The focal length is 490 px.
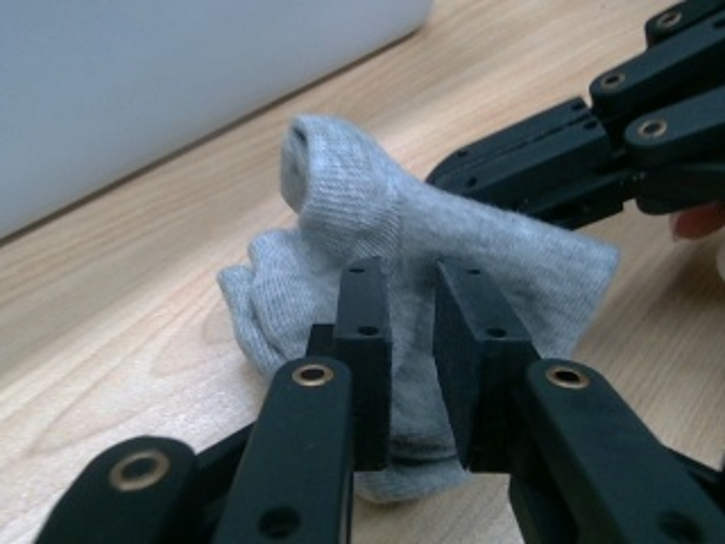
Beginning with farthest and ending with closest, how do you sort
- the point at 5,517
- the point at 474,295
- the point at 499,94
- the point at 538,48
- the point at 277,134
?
the point at 538,48, the point at 499,94, the point at 277,134, the point at 5,517, the point at 474,295

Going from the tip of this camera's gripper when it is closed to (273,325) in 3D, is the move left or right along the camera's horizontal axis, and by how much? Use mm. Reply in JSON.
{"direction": "left", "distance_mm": 28}

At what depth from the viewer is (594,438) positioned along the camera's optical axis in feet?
0.182

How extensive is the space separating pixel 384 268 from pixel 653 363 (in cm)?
9.5

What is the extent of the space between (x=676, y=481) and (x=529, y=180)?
2.73 inches

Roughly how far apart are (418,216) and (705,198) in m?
0.057

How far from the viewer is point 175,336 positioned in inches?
5.33

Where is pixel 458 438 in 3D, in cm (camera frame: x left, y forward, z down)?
(-1.5, 7.9, 2.7)

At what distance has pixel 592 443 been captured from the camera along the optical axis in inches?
2.15

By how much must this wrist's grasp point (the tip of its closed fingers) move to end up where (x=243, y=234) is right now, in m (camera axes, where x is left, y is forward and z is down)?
(0.049, 0.047, -0.020)

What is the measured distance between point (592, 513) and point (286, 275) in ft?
0.231

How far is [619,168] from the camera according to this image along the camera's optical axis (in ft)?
0.336

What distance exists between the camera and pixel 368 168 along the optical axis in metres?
0.099

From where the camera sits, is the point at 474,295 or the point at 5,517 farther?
the point at 5,517

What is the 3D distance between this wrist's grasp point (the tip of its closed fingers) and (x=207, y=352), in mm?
57

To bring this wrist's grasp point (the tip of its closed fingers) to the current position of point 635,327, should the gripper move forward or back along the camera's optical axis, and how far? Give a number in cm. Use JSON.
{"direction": "forward", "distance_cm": 3.6}

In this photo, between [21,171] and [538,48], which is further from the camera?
[538,48]

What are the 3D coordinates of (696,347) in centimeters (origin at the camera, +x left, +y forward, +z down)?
(-10.1, 14.7, 2.3)

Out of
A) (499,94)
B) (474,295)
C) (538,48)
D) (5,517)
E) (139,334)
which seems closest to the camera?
(474,295)

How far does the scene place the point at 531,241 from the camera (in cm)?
8.8

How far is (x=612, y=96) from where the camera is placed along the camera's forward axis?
0.357 feet

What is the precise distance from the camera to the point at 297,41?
0.623 feet

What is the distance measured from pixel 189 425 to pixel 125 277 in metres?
0.052

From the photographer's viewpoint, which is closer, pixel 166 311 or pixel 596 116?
pixel 596 116

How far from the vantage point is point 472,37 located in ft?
0.850

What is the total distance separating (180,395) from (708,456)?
0.446ft

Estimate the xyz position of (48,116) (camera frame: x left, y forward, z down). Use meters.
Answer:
(0.087, 0.136, -0.043)
